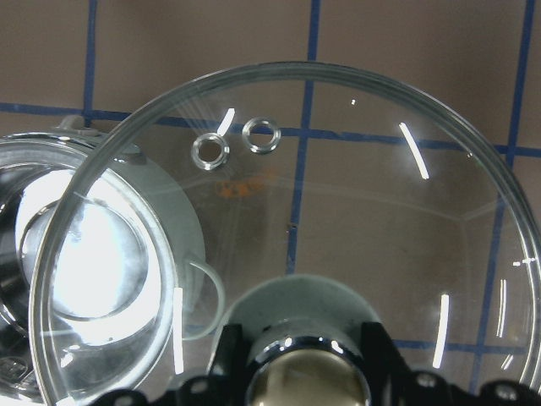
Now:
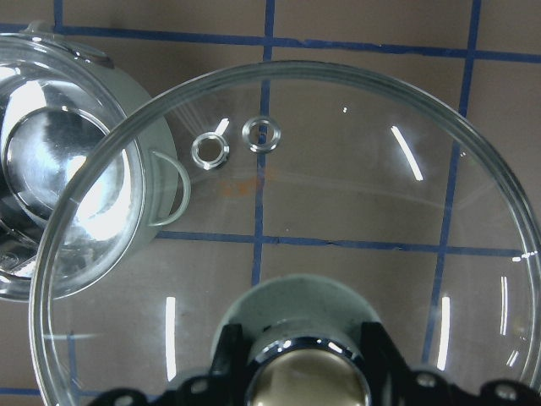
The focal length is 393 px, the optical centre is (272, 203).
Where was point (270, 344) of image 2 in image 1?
moved
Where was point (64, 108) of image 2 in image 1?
hidden
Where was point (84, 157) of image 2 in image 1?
[105, 250]
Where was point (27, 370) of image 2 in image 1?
out of view
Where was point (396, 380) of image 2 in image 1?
on the gripper
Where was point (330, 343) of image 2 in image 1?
moved
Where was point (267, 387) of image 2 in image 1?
moved
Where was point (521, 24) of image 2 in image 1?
out of view
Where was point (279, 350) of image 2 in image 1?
moved
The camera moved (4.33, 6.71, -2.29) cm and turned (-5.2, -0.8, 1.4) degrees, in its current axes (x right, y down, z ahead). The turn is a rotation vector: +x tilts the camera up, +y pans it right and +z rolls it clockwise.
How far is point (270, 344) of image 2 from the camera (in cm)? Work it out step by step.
In image 1: it moved, so can't triangulate
Estimated depth ≈ 12.9 cm
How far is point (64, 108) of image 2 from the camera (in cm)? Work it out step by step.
In image 1: hidden, so can't triangulate
Estimated depth ≈ 42.9 cm
